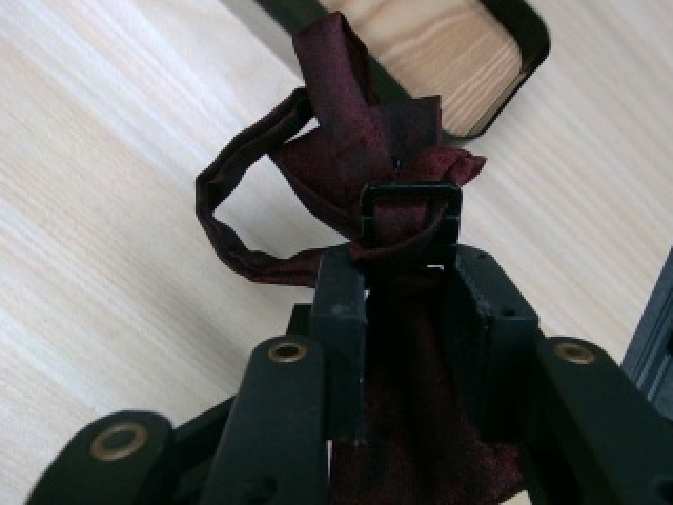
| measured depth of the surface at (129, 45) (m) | 0.196 |
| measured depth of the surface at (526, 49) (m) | 0.247 |
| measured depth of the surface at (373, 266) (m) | 0.093 |
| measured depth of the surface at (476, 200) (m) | 0.230 |
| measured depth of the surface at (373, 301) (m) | 0.103 |
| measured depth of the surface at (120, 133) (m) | 0.187 |
